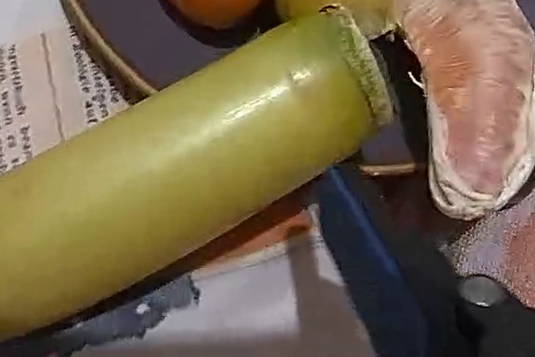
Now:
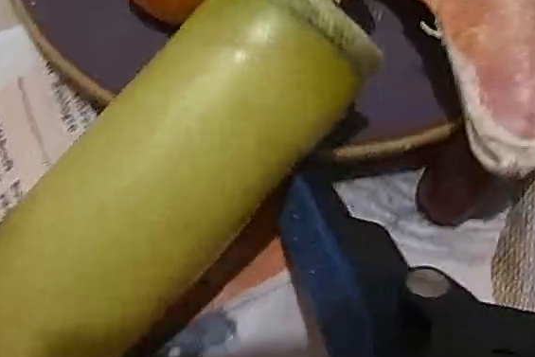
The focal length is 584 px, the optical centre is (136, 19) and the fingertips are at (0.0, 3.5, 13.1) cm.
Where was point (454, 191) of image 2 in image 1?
[409, 219]
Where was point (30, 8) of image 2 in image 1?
out of view
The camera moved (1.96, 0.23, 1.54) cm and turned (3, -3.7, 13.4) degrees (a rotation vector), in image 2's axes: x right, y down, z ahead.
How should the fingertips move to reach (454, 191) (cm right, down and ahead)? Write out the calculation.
Same point in image 1: (409, 219)
Lens distortion: large, but it mostly cancels out here
With the camera's turn undone = (409, 219) rotated by (-3, 3.7, -13.4) degrees = (507, 184)
Parallax in x = 507 - 454 = 53 px
Pixels from centre = 507 - 136 = 371 px
Depth = (focal length × move right - pixels from centre × move ahead) / parallax = (584 × 1.96 - 371 × 1.54) / 53 = (1144.64 - 571.34) / 53 = 573.3 / 53 = 10.8 cm
Right of the camera ≈ 6.9 cm
Down from the camera ≈ 3.7 cm
From the fingertips = (right, down, depth) - fingertips = (6.9, 3.7, 10.8) - (0.0, 3.5, 13.1) = (6.9, 0.2, -2.3) cm
Between the fingers? no
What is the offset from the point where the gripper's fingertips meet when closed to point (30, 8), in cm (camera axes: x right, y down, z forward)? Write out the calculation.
Same point in image 1: out of view, so can't triangulate
Depth ≈ 16.6 cm
Right of the camera = (x - centre x) × depth / focal length = (30 - 136) × 16.6 / 584 = -3.0 cm
Down from the camera = (y - centre y) × depth / focal length = (8 - 19) × 16.6 / 584 = -0.3 cm
From the fingertips = (right, down, depth) - fingertips = (-3.0, -0.3, 16.6) - (0.0, 3.5, 13.1) = (-3.0, -3.8, 3.5) cm
Between the fingers? no
